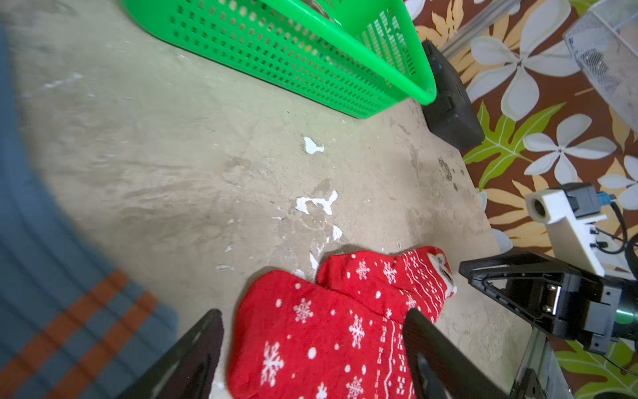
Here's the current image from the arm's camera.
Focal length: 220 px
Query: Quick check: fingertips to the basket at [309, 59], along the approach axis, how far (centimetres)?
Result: 18.5 centimetres
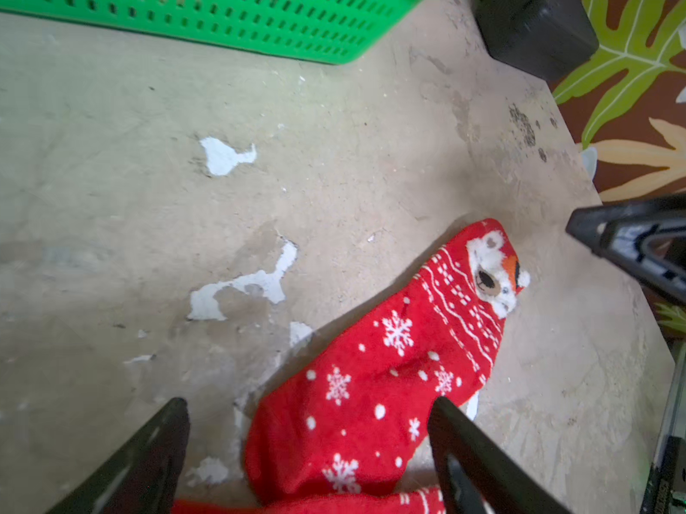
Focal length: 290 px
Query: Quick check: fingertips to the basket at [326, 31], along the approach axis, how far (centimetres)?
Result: 14.8 centimetres
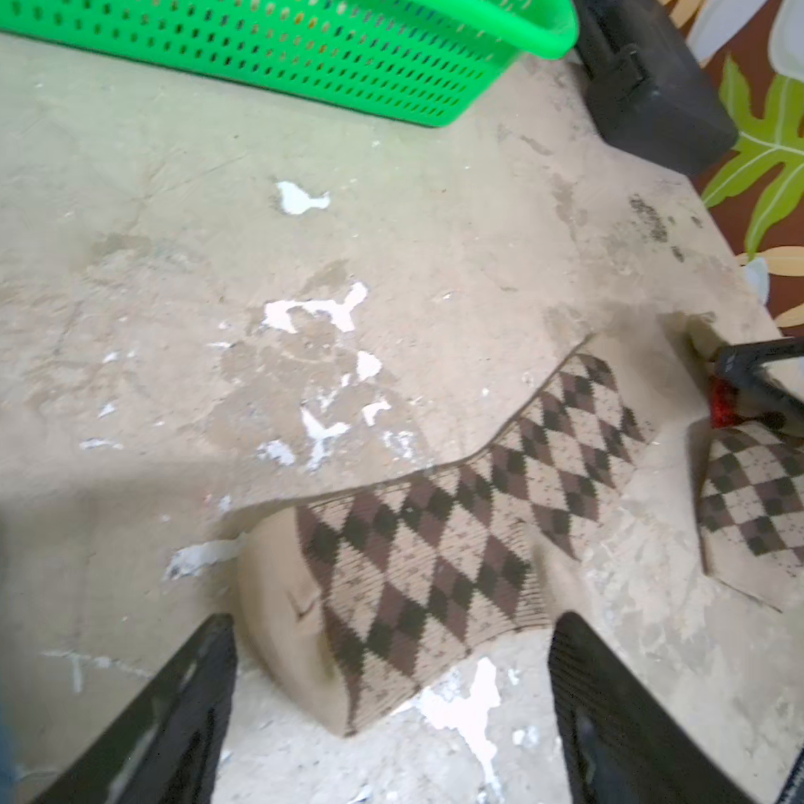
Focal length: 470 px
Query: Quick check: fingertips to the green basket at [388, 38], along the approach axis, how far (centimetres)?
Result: 24.7 centimetres
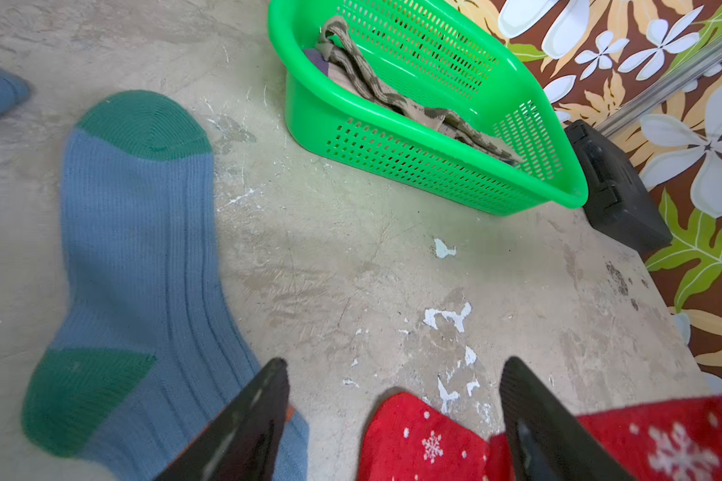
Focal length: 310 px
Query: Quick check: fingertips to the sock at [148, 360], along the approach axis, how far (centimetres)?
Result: 4.3 centimetres
